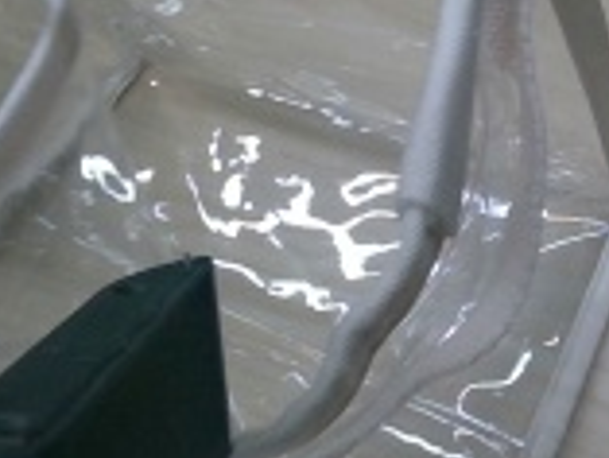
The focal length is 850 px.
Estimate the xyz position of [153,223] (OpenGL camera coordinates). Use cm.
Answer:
(-5.8, 0.2, -36.0)

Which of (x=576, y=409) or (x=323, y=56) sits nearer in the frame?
(x=576, y=409)

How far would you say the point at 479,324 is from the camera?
294 mm

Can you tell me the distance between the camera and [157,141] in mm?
384

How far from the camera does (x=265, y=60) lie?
15.50 inches

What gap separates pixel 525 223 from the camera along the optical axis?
30.2cm

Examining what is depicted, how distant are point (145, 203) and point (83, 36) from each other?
0.370 feet

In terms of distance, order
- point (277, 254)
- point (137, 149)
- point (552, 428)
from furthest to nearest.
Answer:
point (137, 149) → point (277, 254) → point (552, 428)

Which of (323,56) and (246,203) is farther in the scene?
(323,56)

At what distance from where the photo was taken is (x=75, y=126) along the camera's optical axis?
0.402 meters

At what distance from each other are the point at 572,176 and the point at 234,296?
0.448ft

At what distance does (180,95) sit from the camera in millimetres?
396

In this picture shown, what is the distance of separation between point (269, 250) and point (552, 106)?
128 mm

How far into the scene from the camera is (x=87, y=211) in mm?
373

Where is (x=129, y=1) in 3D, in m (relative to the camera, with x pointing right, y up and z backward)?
(-0.082, 0.111, -0.440)

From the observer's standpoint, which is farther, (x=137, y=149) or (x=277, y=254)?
(x=137, y=149)

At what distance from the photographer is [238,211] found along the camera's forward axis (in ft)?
1.151

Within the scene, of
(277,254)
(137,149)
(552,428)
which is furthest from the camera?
(137,149)

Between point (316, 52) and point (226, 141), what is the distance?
5.8 centimetres

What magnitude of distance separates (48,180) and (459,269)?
0.185 metres

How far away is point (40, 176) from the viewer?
0.391 meters

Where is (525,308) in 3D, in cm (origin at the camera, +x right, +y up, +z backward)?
(7.8, -2.8, -29.2)
